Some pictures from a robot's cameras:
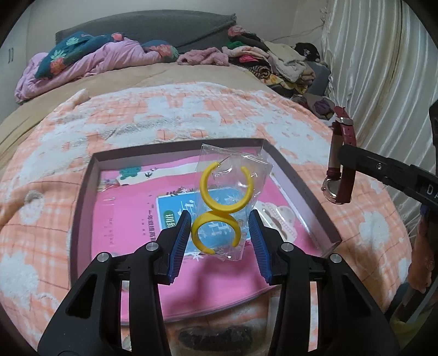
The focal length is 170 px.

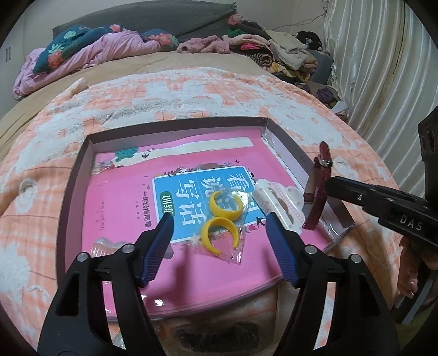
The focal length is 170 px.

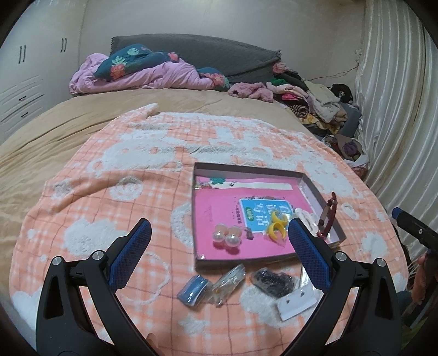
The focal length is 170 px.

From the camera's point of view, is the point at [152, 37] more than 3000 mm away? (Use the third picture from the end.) no
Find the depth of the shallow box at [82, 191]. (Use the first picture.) 160 mm.
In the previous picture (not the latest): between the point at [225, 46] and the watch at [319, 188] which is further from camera The more distant is the point at [225, 46].
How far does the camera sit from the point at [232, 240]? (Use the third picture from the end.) Somewhere near 120 mm.
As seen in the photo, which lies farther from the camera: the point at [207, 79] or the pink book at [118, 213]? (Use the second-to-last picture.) The point at [207, 79] is the farther one.
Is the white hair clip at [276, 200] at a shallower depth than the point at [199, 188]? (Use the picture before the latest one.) yes
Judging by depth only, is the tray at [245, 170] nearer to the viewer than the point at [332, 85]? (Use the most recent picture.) yes
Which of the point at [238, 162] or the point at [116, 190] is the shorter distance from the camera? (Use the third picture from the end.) Should be the point at [238, 162].
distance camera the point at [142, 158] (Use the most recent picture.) 409 mm or so.
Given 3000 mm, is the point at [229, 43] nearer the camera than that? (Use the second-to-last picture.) yes
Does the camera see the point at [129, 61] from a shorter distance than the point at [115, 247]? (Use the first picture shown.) no
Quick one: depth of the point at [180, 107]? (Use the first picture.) About 449 mm from the camera.
